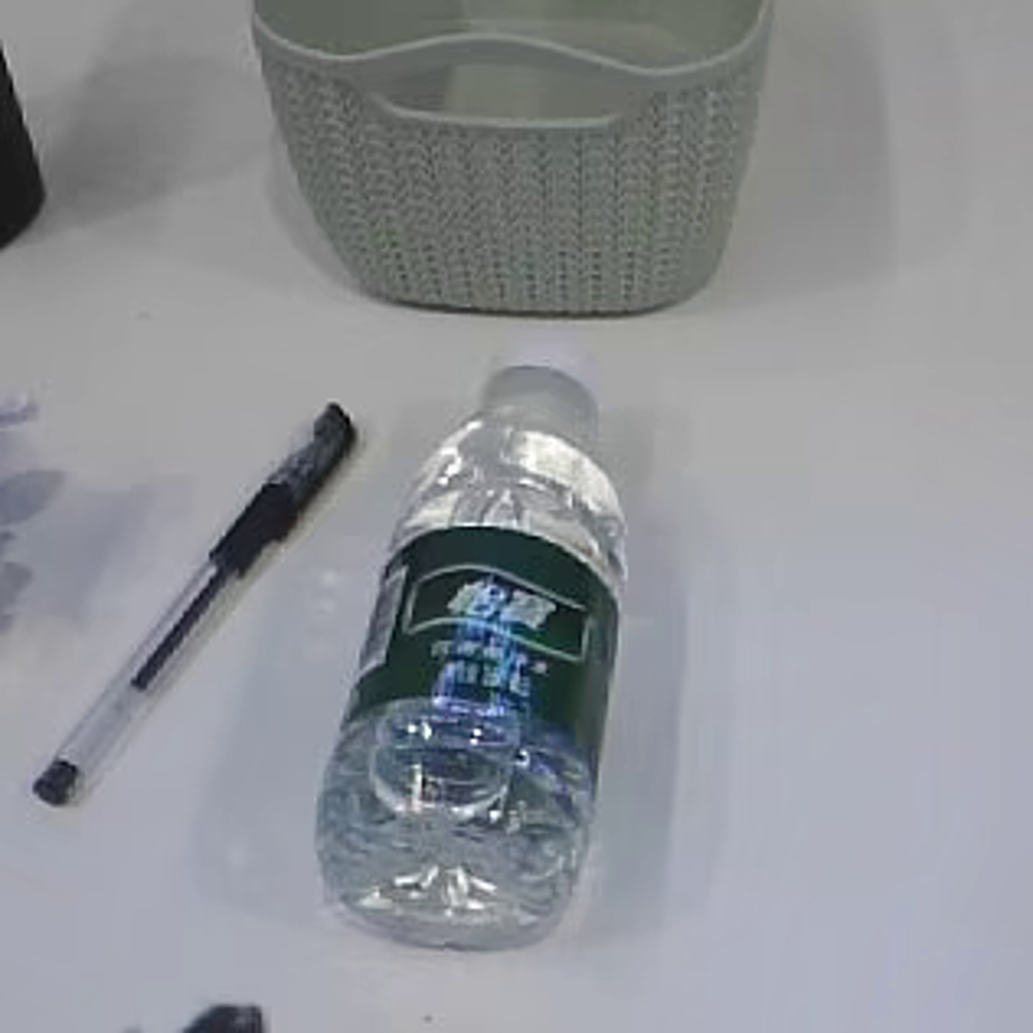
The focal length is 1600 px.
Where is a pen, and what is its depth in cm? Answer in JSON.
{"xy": [282, 501], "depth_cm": 45.3}
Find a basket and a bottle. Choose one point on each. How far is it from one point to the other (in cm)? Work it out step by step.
Basket: at (505, 148), depth: about 45.8 cm
Bottle: at (456, 805), depth: about 33.6 cm
Gap in the image plane: about 18.0 cm
Depth gap = 45.8 - 33.6 = 12.2 cm
Straight-line distance = sqrt(gap in the image plane^2 + depth gap^2) = sqrt(18.0^2 + 12.2^2) = 21.7 cm
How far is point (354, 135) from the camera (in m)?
0.459
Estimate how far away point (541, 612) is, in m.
0.368
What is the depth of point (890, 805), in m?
0.404
